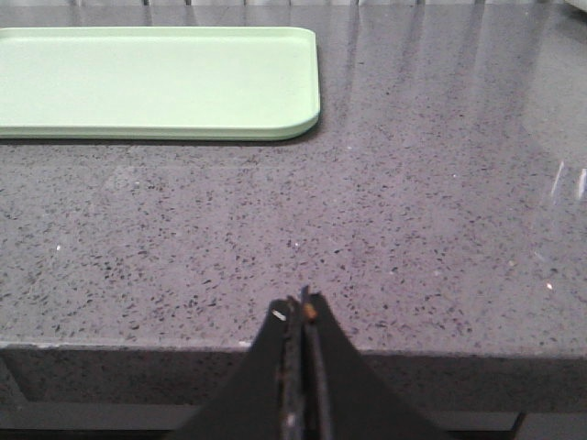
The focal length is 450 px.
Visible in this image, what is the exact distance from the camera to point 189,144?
1.017 ft

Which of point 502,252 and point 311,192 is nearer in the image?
point 502,252

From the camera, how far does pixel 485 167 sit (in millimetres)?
279

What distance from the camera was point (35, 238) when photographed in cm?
22.7

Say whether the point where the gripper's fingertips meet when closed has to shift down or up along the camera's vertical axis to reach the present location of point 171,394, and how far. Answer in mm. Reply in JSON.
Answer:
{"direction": "down", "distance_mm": 42}

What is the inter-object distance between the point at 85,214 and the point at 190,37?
33.7 centimetres

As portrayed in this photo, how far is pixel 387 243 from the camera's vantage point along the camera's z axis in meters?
0.221

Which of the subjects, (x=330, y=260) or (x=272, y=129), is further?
(x=272, y=129)

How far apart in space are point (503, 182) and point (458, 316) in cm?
11.5

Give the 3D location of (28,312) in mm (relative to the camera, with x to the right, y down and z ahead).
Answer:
(-107, 42, 187)

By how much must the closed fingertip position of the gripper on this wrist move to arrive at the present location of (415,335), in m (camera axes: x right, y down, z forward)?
(0.045, 0.017, 0.059)

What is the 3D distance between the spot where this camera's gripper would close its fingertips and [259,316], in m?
0.070

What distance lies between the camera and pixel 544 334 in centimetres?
17.6

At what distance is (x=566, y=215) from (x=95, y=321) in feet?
0.761

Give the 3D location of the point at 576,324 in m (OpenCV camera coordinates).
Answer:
(0.113, 0.045, 0.179)

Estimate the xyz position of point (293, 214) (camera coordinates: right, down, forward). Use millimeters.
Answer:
(2, 2, 241)

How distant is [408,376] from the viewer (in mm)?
174

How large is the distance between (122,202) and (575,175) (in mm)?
264

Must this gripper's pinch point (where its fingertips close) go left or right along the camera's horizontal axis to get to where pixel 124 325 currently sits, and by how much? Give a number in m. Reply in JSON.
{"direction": "left", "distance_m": 0.069}

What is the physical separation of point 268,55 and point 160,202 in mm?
267

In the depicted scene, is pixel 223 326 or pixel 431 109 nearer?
pixel 223 326

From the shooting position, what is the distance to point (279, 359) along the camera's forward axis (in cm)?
8.3

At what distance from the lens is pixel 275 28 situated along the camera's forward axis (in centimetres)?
51.1

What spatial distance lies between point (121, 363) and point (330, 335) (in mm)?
115

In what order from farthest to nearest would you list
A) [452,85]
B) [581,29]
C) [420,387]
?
[581,29]
[452,85]
[420,387]

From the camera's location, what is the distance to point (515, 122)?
332mm

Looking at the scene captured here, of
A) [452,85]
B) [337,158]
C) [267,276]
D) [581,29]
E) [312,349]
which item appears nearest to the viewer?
[312,349]
